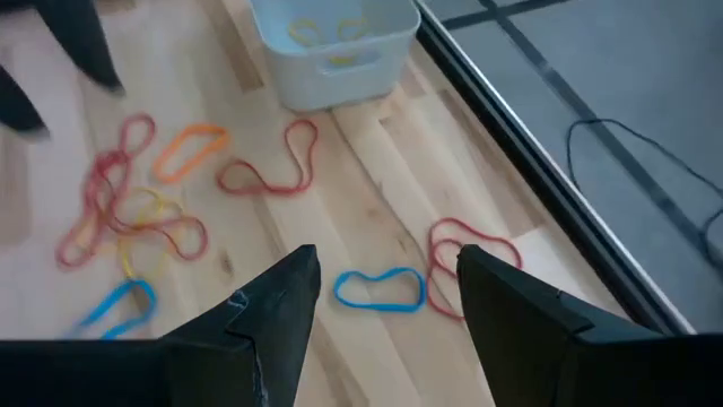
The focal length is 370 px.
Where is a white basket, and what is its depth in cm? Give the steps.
Pixel: (320, 83)
Edges: (266, 55), (407, 55)
Size in the image = 407 − 266 = 141 px
True size ≈ 12.7 cm
Depth = focal length × true size ÷ size in the image = 370 × 12.7 ÷ 141 = 33.3 cm
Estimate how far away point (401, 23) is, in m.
0.347
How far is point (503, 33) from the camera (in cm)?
172.9
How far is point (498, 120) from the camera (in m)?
0.356
